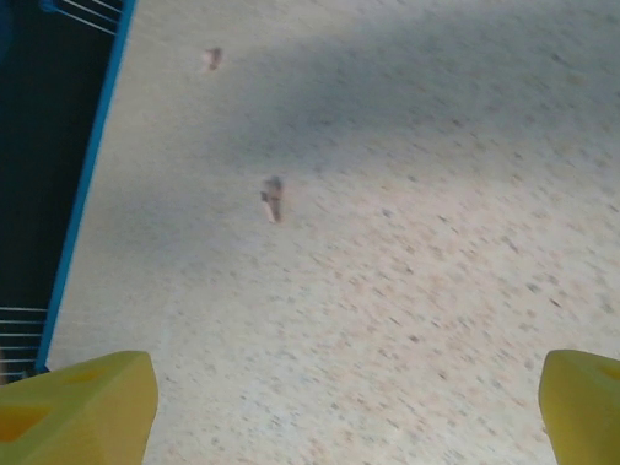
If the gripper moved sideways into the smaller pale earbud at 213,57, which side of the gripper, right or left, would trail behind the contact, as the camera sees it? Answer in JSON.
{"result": "right"}
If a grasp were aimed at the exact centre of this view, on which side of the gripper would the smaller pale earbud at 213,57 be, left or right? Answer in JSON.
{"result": "left"}
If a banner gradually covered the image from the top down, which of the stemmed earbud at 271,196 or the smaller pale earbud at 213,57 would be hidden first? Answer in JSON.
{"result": "the smaller pale earbud"}
